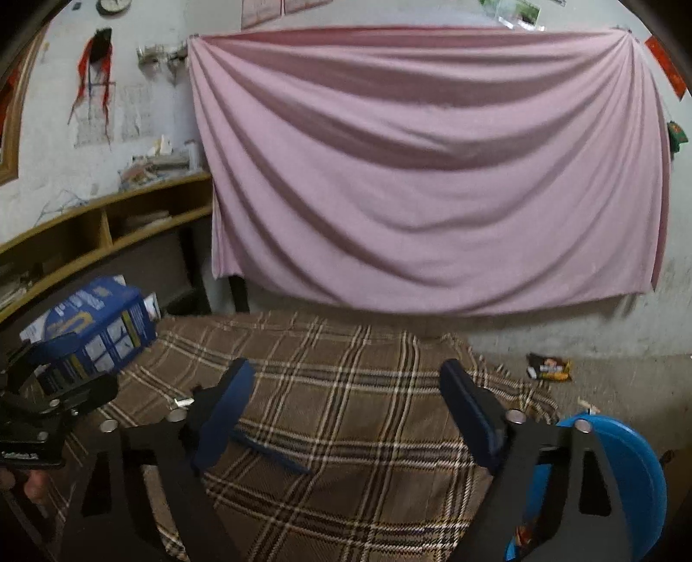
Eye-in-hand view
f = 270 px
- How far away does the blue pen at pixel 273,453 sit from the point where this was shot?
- Its depth is about 173 millimetres.
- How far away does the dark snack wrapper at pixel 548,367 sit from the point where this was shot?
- Its depth is about 798 millimetres.
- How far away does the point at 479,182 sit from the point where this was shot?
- Its depth is about 664 millimetres.
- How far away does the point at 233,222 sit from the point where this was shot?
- Its depth is about 861 millimetres.
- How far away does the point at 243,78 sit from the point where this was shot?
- Its depth is about 665 millimetres.
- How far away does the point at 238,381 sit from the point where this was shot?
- Its depth is about 92 millimetres.
